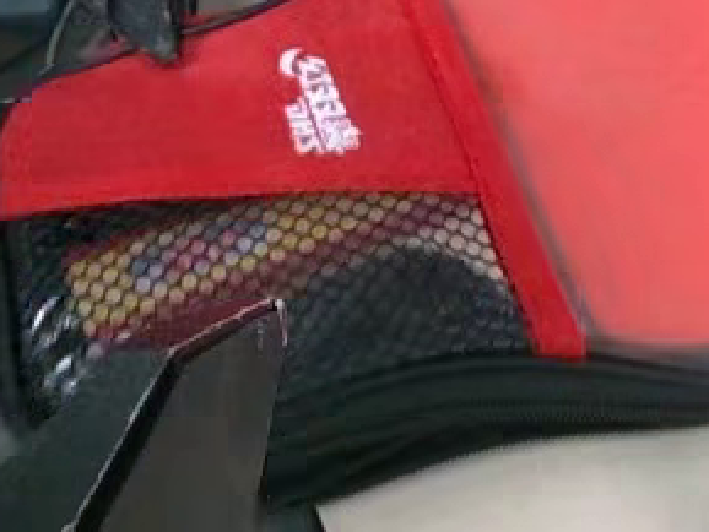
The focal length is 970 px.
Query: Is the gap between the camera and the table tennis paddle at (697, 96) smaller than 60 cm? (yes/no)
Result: yes
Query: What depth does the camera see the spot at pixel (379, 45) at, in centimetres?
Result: about 26.1 cm
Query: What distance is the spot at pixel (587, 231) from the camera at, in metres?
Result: about 0.244 m
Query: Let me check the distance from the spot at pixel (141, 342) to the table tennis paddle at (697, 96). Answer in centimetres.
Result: about 21.0 cm
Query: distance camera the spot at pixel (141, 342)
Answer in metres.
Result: about 0.086 m
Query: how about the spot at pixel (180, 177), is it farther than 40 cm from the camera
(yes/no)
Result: no
